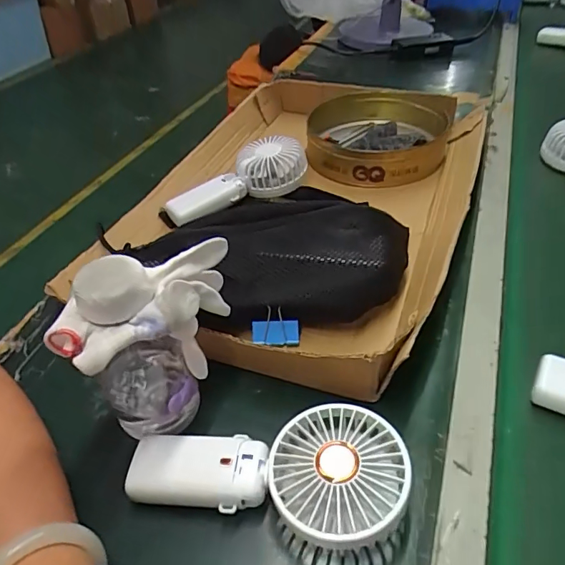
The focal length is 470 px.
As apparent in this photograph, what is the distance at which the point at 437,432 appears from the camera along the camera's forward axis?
1.145ft

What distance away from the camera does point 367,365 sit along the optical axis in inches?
13.37

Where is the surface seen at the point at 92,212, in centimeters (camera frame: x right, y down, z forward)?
(-77.3, -28.7, 189.7)

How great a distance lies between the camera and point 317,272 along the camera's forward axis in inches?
16.45

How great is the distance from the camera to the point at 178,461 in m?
0.318

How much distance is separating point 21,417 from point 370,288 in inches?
11.27

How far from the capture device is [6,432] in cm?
30.3

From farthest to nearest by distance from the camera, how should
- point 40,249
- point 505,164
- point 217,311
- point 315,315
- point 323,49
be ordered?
point 40,249
point 323,49
point 505,164
point 315,315
point 217,311

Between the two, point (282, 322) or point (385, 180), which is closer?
point (282, 322)

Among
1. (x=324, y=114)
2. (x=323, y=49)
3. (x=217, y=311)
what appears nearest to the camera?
(x=217, y=311)

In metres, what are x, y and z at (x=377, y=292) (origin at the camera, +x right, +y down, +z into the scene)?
(0.085, 0.009, 0.415)

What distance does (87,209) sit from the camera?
1897 millimetres

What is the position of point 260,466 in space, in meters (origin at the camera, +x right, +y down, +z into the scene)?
(-0.014, 0.122, 0.310)

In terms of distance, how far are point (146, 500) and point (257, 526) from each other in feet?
0.251

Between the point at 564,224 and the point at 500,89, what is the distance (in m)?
0.376

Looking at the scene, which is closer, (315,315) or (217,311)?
(217,311)

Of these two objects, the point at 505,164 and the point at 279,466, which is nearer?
the point at 279,466

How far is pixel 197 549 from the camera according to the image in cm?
31.1

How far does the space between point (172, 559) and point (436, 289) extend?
283 millimetres

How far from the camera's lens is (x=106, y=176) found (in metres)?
1.955

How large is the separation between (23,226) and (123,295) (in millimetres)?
1927

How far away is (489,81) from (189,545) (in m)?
0.852

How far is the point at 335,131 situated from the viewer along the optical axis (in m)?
0.706
